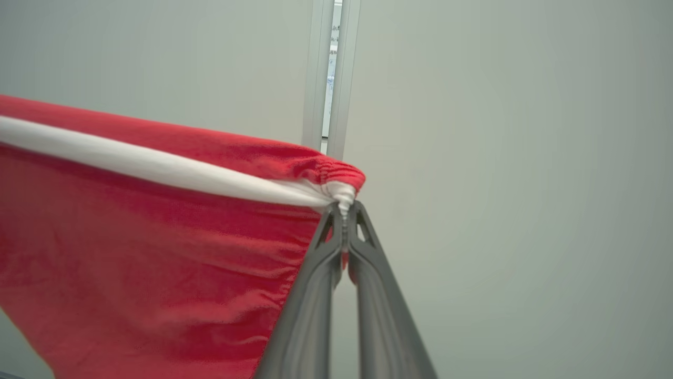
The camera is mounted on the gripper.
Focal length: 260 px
**please estimate depth for the surface at x=79, y=18**
Roughly 51.3 cm.

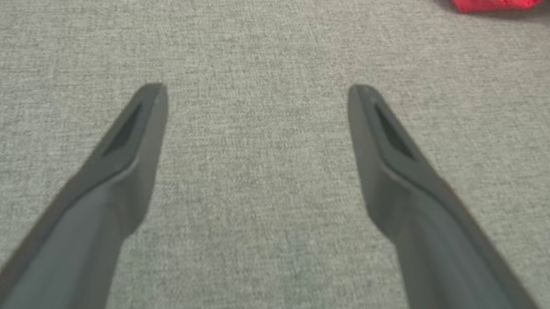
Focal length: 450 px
**please estimate depth for the surface at x=161, y=214**
Roughly 14.6 cm.

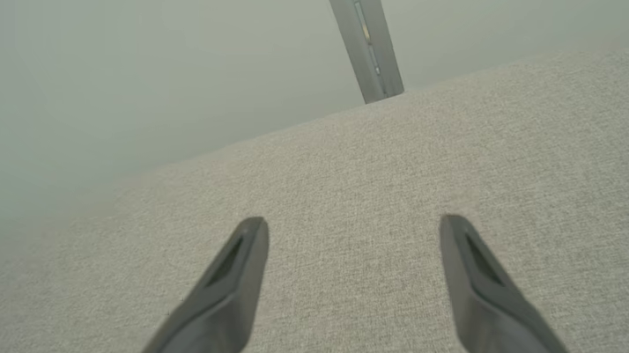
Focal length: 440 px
**please estimate depth for the surface at x=492, y=79**
Roughly 40.5 cm.

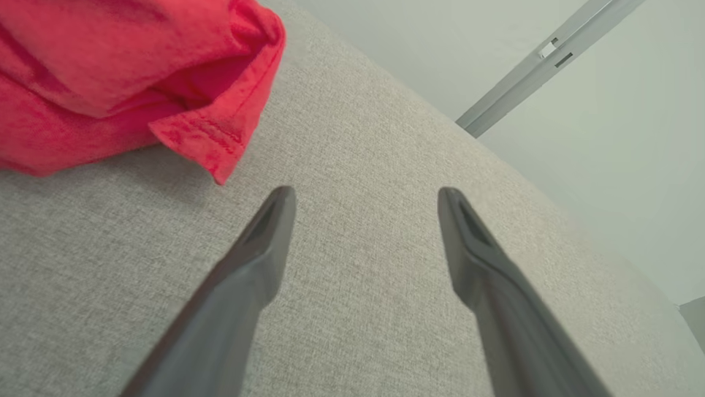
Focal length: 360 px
**please estimate depth for the surface at x=627, y=224**
Roughly 91.0 cm.

